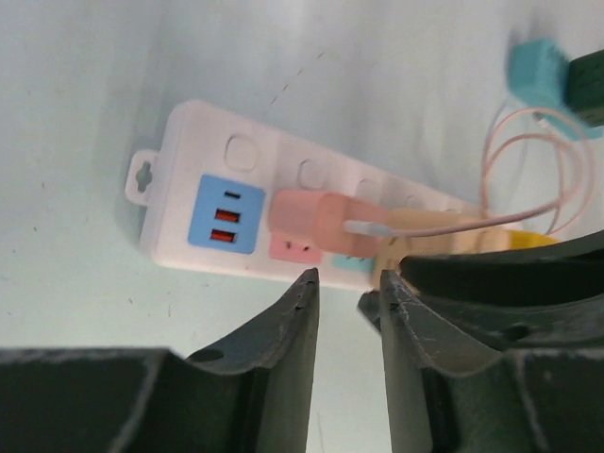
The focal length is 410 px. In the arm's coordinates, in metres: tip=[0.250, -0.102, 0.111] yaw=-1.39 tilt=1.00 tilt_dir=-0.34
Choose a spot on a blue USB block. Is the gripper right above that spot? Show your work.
Blue USB block: pixel (228, 202)
Going straight down, the gripper lands at: (259, 258)
Gap right in the picture ≈ -0.016 m
Gap up in the picture ≈ 0.029 m
Picture right, in the arm's axes = (cos(yaw), sin(yaw)) = (cos(-1.39), sin(-1.39)) = (0.180, -0.984)
Picture up, in the arm's axes = (-sin(yaw), cos(yaw)) = (0.984, 0.180)
Move = gap right * picture right + gap up * picture up = -0.016 * (0.180, -0.984) + 0.029 * (0.984, 0.180) = (0.026, 0.021) m
Target = tip + move = (0.250, -0.102) + (0.026, 0.021) = (0.276, -0.081) m
Length of the move = sqrt(0.026^2 + 0.021^2) = 0.033 m
Lined up (within 0.02 m)? 0.033 >= 0.02, so no
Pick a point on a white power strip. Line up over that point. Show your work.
White power strip: pixel (226, 160)
Going straight down, the gripper lands at: (259, 258)
Gap right in the picture ≈ -0.017 m
Gap up in the picture ≈ 0.049 m
Picture right, in the arm's axes = (cos(yaw), sin(yaw)) = (cos(-1.39), sin(-1.39)) = (0.180, -0.984)
Picture up, in the arm's axes = (-sin(yaw), cos(yaw)) = (0.984, 0.180)
Move = gap right * picture right + gap up * picture up = -0.017 * (0.180, -0.984) + 0.049 * (0.984, 0.180) = (0.045, 0.026) m
Target = tip + move = (0.250, -0.102) + (0.045, 0.026) = (0.295, -0.076) m
Length of the move = sqrt(0.045^2 + 0.026^2) = 0.052 m
Lined up already (within 0.02 m)? 0.052 >= 0.02, so no
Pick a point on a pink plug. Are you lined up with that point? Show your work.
Pink plug: pixel (307, 217)
Going straight down, the gripper lands at: (259, 258)
Gap right in the picture ≈ 0.008 m
Gap up in the picture ≈ 0.022 m
Picture right, in the arm's axes = (cos(yaw), sin(yaw)) = (cos(-1.39), sin(-1.39)) = (0.180, -0.984)
Picture up, in the arm's axes = (-sin(yaw), cos(yaw)) = (0.984, 0.180)
Move = gap right * picture right + gap up * picture up = 0.008 * (0.180, -0.984) + 0.022 * (0.984, 0.180) = (0.023, -0.004) m
Target = tip + move = (0.250, -0.102) + (0.023, -0.004) = (0.273, -0.106) m
Length of the move = sqrt(0.023^2 + (-0.004)^2) = 0.023 m
Lined up (within 0.02 m)? 0.023 >= 0.02, so no
